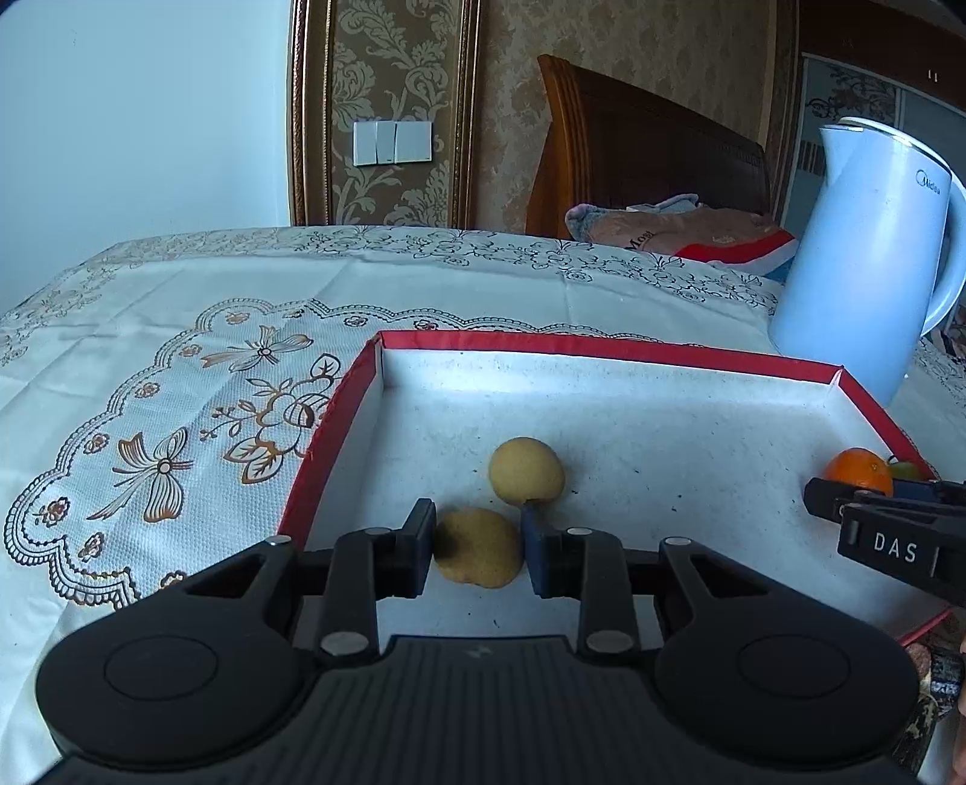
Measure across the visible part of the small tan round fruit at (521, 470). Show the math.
True span ≈ 2.9 cm
Opposite edges: (489, 475), (561, 465)
Span in pixels = √((561 - 489)² + (475 - 465)²) = 73 px
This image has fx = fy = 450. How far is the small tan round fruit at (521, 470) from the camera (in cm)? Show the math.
Depth = focal length · true span / span in pixels = 450 · 2.9 / 73 = 17.9 cm
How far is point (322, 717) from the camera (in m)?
0.043
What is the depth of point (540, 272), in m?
0.423
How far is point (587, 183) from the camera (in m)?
1.045
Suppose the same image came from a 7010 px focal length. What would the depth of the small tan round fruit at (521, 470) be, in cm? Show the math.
Depth = focal length · true span / span in pixels = 7010 · 2.9 / 73 = 278.5 cm
